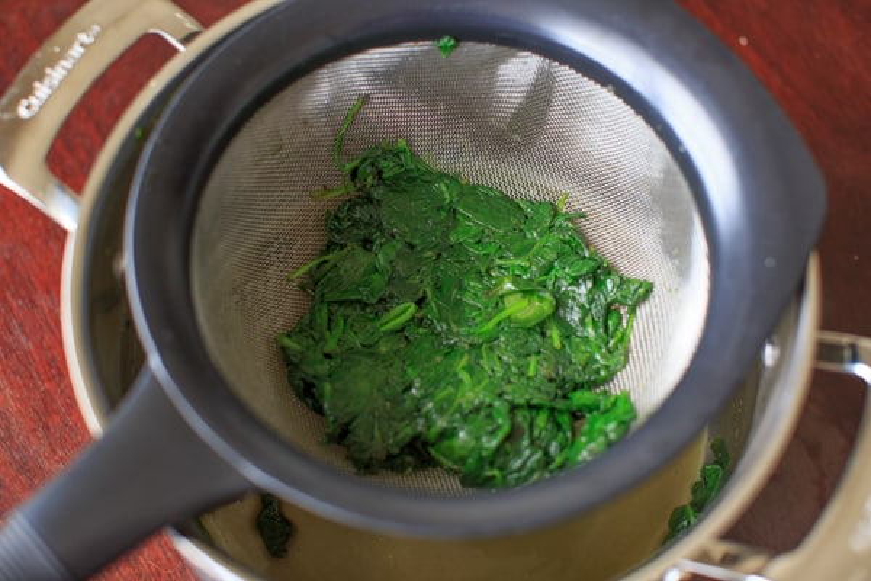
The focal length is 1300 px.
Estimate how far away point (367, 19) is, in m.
0.375
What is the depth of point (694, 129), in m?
0.365
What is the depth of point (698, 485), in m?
0.418
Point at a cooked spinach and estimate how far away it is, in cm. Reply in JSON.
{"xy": [458, 326], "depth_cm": 42.3}
